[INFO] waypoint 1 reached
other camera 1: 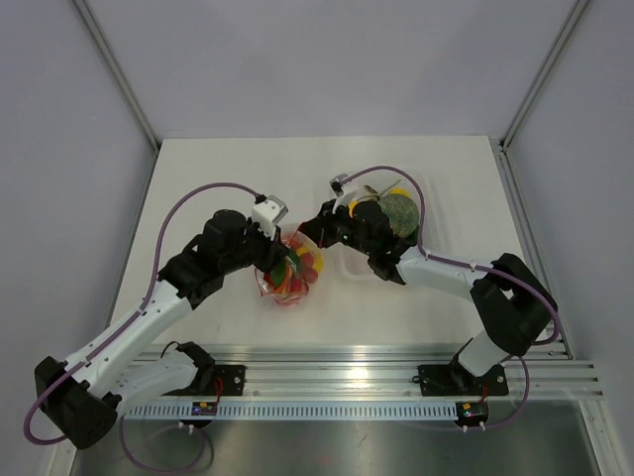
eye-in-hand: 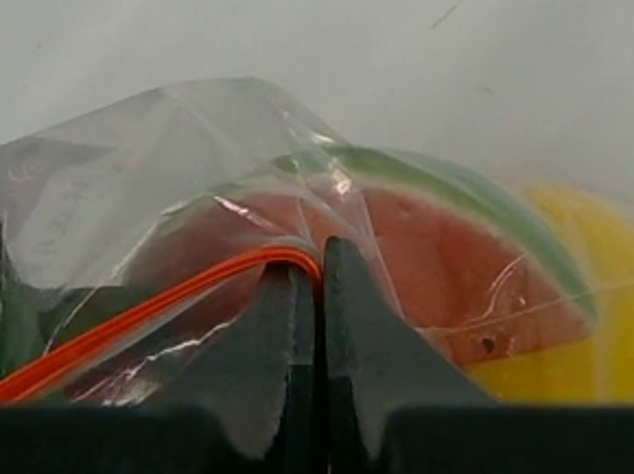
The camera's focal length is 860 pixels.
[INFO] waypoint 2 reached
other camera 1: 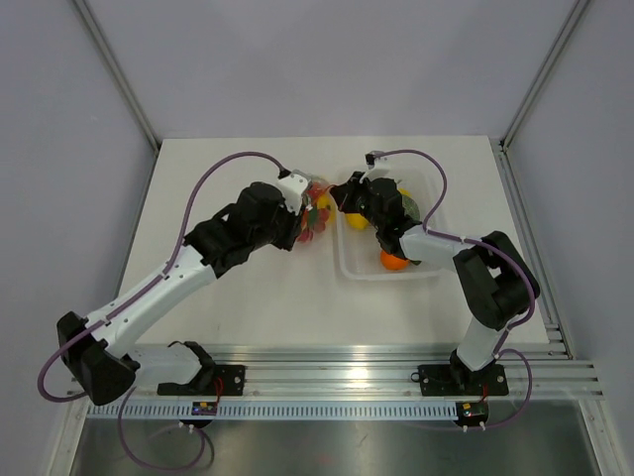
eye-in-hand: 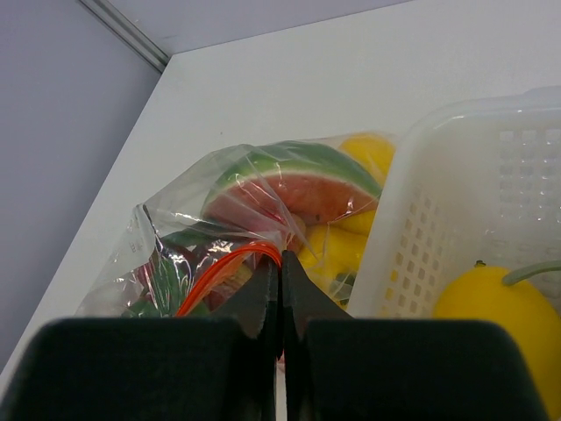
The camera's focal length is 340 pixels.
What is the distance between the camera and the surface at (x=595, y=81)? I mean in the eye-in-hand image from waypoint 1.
32.8 cm

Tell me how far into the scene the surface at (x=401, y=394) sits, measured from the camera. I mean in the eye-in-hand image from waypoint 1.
8.3 cm

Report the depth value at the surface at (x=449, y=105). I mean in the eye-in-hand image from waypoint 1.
35.9 cm

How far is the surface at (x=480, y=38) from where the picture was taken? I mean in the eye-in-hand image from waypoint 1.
36.2 cm

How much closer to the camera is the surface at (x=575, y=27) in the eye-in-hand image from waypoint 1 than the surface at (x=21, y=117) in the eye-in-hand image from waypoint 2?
21.9 cm

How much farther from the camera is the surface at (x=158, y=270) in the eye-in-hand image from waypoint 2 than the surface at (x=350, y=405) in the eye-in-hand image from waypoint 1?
10.0 cm

